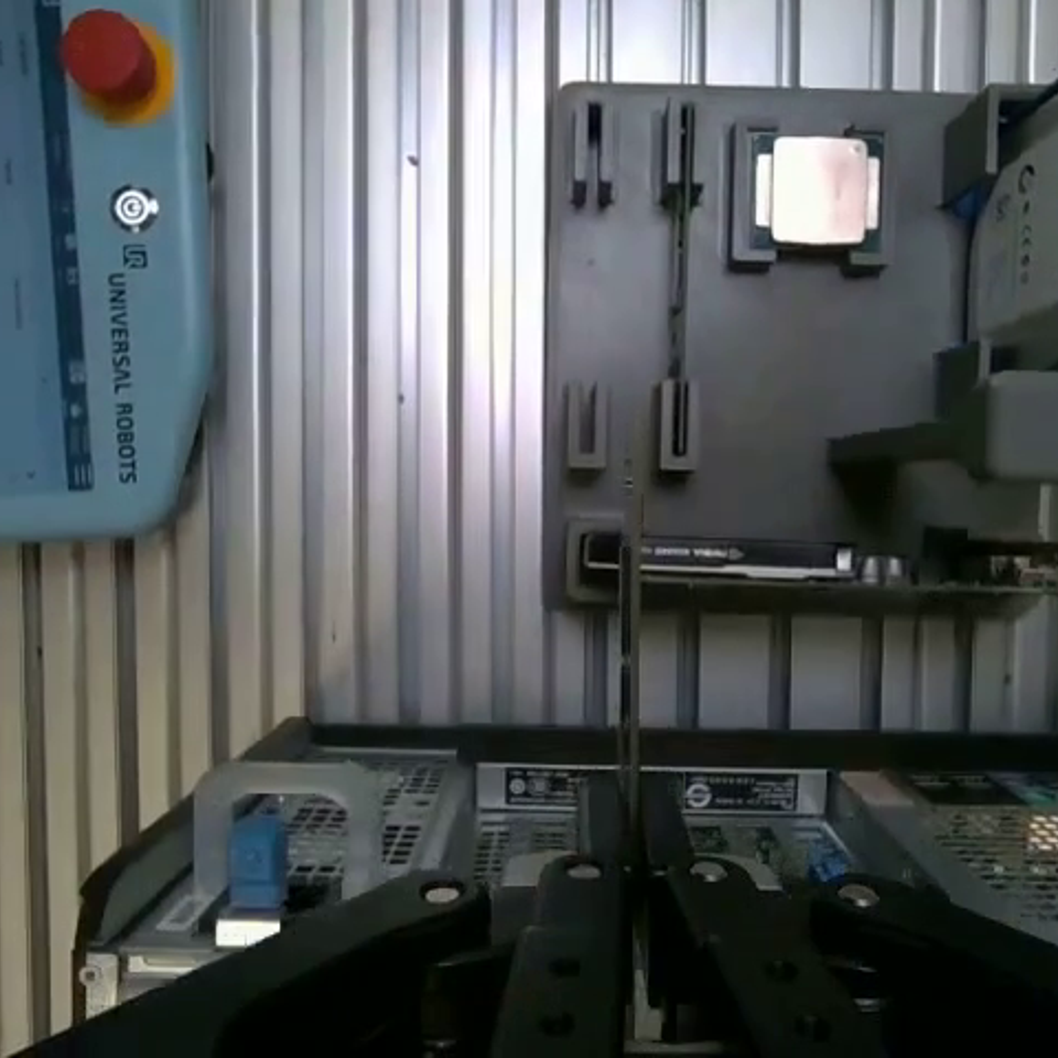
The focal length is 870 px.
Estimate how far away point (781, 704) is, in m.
0.372
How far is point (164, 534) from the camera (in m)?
0.366
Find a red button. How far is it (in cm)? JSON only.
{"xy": [109, 60], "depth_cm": 30.2}
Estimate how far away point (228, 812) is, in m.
0.226
